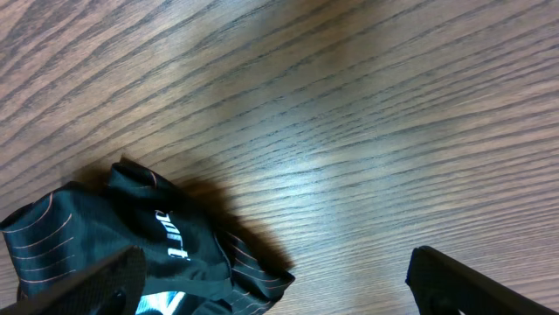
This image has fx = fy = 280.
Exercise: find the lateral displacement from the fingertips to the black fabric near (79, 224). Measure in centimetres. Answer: left: 11.3 centimetres
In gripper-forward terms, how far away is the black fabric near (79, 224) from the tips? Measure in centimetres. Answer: 5.6 centimetres
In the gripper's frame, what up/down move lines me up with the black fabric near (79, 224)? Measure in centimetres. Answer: down: 3.0 centimetres
